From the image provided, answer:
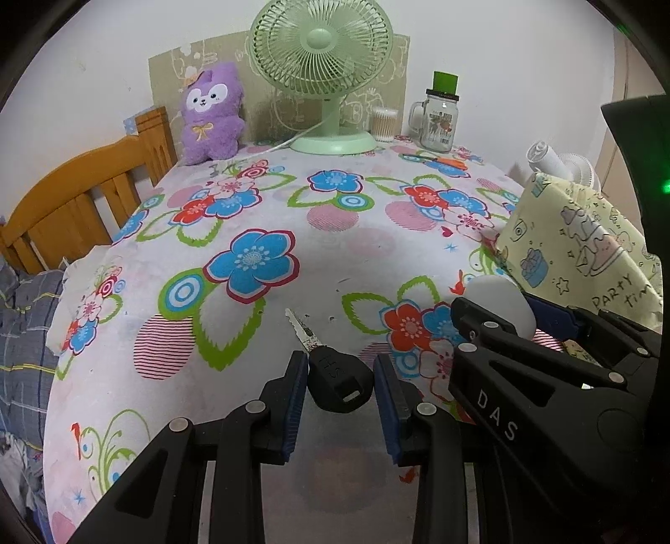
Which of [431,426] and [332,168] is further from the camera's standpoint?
[332,168]

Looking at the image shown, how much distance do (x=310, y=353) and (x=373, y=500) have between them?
8.5cm

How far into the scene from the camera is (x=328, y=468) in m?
0.11

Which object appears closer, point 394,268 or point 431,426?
point 431,426

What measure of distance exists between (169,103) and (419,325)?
65.1cm

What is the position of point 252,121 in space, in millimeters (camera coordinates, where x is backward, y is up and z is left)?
(-463, 386, 192)

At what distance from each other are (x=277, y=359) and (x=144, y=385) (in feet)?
0.33

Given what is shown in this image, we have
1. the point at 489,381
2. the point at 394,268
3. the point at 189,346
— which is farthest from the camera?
the point at 394,268

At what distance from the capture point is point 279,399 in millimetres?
80

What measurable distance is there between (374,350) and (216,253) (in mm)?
167

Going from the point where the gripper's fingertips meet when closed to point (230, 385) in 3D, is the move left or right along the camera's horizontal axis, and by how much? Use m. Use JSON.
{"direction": "left", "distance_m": 0.064}

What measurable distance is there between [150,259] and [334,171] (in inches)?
10.73

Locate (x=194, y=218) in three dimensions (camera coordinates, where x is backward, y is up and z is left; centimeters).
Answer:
(-26.5, 8.9, 17.2)

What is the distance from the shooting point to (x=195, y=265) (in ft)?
0.69

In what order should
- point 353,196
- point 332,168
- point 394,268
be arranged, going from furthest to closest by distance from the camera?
1. point 332,168
2. point 353,196
3. point 394,268

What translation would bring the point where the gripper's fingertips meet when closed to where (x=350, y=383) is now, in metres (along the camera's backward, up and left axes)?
(0.021, -0.006, -0.006)

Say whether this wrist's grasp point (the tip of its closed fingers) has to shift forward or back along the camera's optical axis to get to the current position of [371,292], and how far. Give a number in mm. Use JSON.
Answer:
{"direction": "forward", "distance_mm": 61}

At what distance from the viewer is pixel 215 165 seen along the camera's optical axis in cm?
39.4

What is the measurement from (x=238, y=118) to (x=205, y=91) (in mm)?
97

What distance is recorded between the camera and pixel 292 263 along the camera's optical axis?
0.690ft

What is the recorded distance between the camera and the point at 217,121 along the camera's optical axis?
366 mm

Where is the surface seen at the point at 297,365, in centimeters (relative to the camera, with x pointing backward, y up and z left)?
(-10.3, -3.0, 1.7)

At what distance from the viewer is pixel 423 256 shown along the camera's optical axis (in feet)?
0.72

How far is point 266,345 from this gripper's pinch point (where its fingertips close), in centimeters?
5.3

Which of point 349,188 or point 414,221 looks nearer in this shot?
point 414,221

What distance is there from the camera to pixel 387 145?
468 mm

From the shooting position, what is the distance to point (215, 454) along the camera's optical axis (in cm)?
6.1
